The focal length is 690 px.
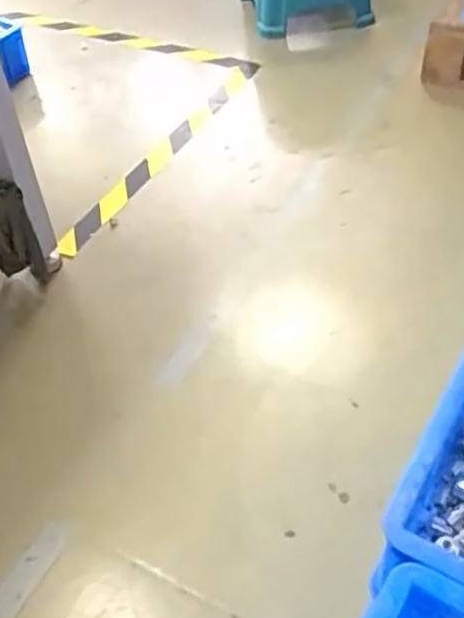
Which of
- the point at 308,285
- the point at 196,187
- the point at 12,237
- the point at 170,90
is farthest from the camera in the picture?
the point at 170,90

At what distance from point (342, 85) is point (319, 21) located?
0.253 meters

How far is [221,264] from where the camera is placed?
1.124 meters

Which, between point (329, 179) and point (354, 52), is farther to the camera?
point (354, 52)

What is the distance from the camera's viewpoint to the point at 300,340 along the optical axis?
3.375 feet

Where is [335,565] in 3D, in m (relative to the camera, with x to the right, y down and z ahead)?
(0.113, 0.281, 0.754)

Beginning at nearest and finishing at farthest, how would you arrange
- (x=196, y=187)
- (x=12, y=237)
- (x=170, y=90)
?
(x=12, y=237) → (x=196, y=187) → (x=170, y=90)

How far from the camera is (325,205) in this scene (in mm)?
1237

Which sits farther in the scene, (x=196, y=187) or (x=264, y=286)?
(x=196, y=187)

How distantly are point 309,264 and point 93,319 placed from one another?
1.179 ft

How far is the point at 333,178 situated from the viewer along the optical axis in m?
1.279

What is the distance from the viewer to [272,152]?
132.7 cm

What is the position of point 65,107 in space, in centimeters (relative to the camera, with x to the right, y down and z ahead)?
(-35.3, -42.7, 146.0)

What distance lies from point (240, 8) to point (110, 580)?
1443mm

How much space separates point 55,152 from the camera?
1404 mm

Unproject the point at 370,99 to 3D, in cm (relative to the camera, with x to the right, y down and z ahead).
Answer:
(29.1, -44.1, 145.9)

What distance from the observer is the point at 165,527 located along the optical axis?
0.817 metres

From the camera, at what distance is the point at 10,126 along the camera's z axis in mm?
1115

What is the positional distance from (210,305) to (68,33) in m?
1.023

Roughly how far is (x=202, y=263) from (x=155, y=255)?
0.080 meters

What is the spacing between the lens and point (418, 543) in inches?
18.05

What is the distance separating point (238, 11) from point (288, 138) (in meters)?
0.579

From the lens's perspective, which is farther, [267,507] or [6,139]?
[6,139]
